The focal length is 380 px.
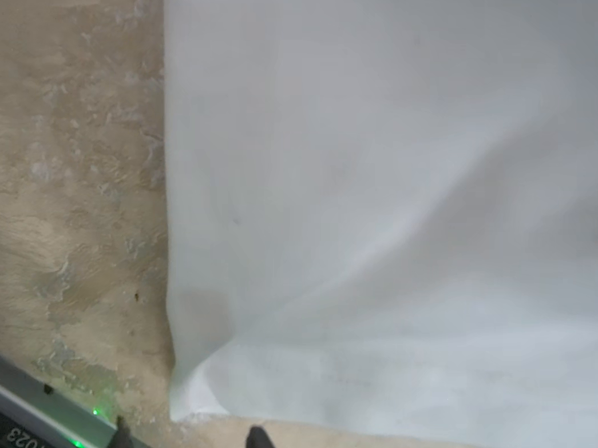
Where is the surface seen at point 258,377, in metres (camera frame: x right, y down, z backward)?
(-0.014, 0.047, -0.126)

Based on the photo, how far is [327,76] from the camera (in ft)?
0.356

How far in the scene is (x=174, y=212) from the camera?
0.114 meters

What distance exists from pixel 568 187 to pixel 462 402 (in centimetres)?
6.1

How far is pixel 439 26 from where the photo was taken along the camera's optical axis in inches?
4.23

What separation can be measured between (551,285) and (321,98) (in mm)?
75

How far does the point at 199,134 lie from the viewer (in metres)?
0.110

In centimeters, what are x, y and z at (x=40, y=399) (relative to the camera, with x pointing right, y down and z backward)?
(-9.7, 6.3, -12.6)

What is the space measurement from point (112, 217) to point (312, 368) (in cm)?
7.8

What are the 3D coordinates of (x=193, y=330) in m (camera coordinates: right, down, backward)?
(-0.035, 0.033, -0.122)

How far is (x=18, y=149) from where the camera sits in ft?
0.354

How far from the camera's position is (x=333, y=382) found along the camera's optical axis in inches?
5.01

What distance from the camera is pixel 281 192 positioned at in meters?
0.115

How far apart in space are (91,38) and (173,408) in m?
0.117

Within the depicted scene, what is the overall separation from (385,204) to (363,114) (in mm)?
24

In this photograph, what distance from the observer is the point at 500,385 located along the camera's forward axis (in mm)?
128

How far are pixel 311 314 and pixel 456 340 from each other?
0.130 ft

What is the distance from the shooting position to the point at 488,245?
119 millimetres

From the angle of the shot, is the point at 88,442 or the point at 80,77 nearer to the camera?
the point at 80,77

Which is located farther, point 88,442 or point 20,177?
point 88,442

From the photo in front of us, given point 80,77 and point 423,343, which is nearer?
point 80,77
